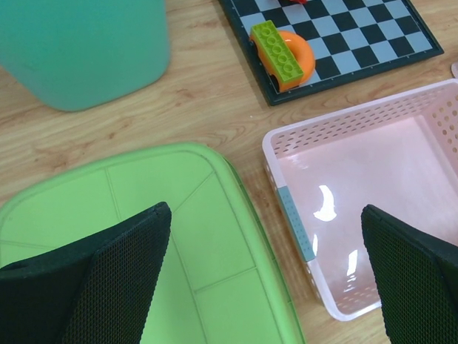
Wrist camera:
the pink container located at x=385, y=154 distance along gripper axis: 23.6 centimetres
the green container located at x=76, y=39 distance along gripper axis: 20.6 centimetres
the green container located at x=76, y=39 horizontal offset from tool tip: 18.6 centimetres to the left
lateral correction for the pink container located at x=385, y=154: right
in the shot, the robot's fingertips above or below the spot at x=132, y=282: above
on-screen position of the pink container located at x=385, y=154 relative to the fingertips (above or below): above
